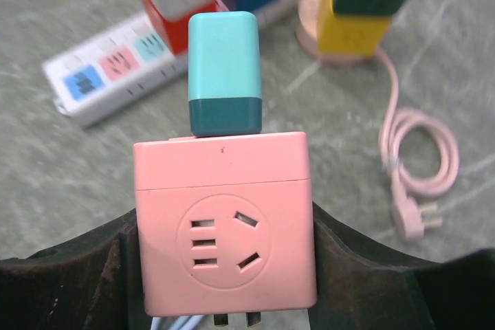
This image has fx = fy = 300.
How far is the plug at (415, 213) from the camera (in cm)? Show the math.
True span ≈ 3.3 cm
Opposite edges: (411, 197), (422, 235)
Span in the image = √((422 − 411)² + (235 − 197)²) = 40 px
Distance = focal length × true span / span in the image = 300 × 3.3 / 40 = 24.8 cm
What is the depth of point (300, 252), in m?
0.097
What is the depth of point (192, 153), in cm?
9.7
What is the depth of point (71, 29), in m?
0.379
